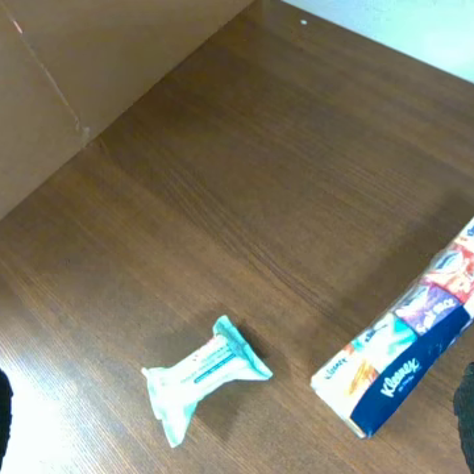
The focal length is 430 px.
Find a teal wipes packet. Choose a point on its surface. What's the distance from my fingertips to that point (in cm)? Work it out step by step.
Where the fingertips would meet: pixel (245, 389), depth ~ 9.5 cm
Teal wipes packet: pixel (207, 377), depth ~ 43.1 cm
Ahead = object depth - fingertip depth = 43.1 - 9.5 = 33.6 cm
Right of the fingertips ~ -4.2 cm
Down from the fingertips ~ 10.7 cm
Total distance = sqrt(ahead**2 + right**2 + down**2) = sqrt(33.6**2 + (-4.2)**2 + 10.7**2) = 35.5 cm
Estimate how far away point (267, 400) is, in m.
0.460
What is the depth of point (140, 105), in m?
0.679
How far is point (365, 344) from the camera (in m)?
0.419
